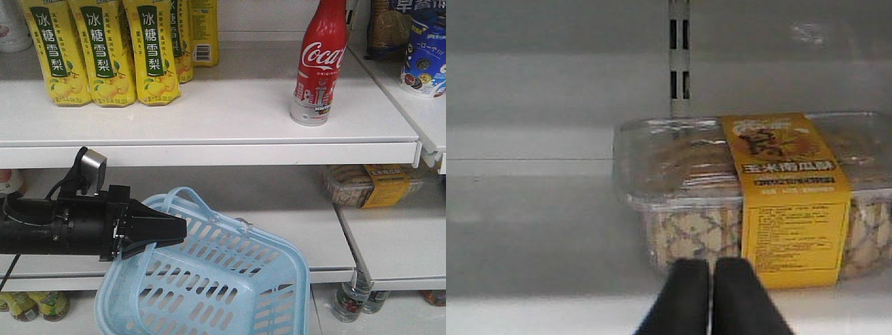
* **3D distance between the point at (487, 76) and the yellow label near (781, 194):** 34.0 centimeters.
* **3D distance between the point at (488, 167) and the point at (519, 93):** 8.6 centimeters.
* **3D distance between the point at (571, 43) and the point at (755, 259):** 28.6 centimeters.
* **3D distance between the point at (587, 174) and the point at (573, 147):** 3.1 centimeters.
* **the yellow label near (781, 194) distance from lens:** 43.9 centimeters.
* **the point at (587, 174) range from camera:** 68.1 centimeters.
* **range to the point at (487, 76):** 64.9 centimeters.
